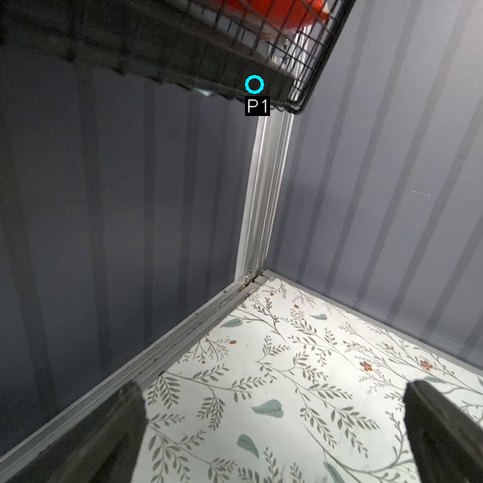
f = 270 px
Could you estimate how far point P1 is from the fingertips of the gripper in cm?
12.0cm
